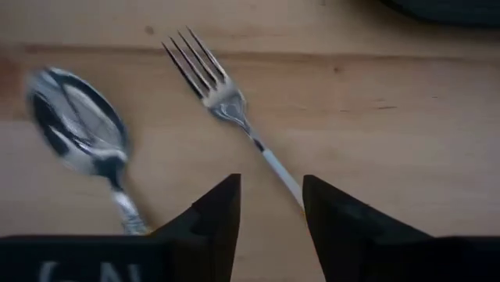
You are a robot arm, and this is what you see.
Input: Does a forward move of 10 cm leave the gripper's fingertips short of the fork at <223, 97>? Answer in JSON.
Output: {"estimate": false}
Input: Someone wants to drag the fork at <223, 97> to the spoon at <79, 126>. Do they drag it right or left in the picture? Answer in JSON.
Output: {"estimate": "left"}
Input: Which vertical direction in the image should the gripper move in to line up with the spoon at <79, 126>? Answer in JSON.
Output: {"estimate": "up"}
